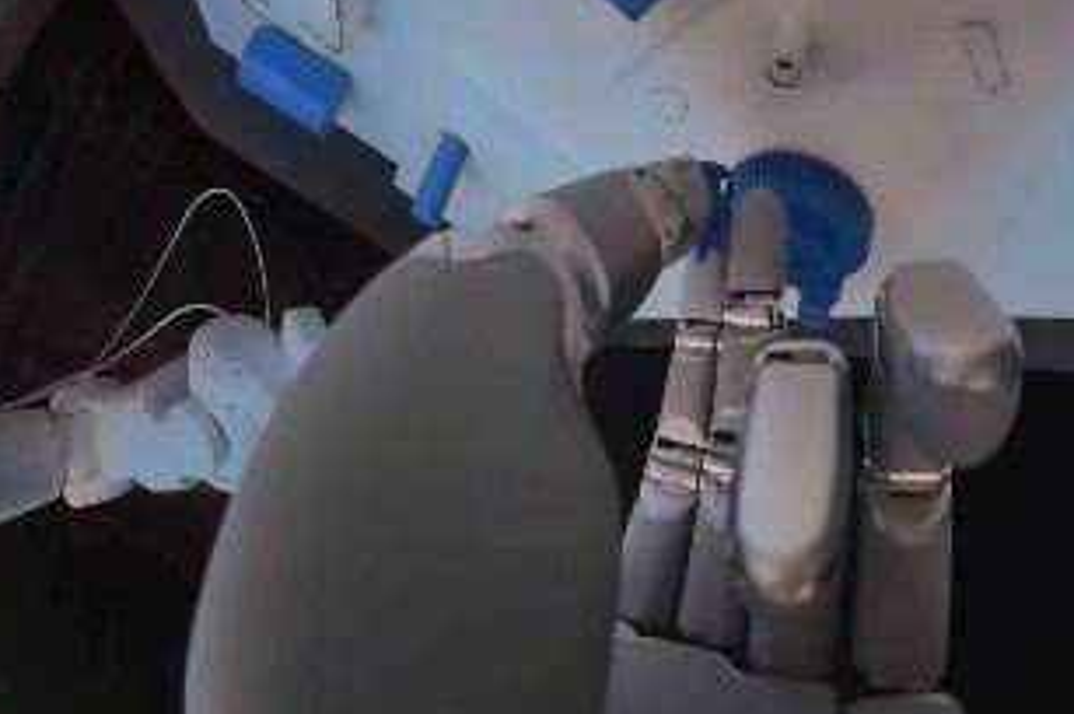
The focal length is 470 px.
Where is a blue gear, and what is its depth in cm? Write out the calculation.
Position in the image: (799, 211)
Opposite edges: (769, 152), (846, 282)
Size in the image = sqrt((846 - 769)^2 + (282 - 152)^2) = 151 px
Physical size ≈ 5.7 cm
Depth = focal length * physical size / size in the image = 470 * 5.7 / 151 = 17.7 cm
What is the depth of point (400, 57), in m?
0.20
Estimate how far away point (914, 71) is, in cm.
10.2
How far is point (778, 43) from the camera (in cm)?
10.7
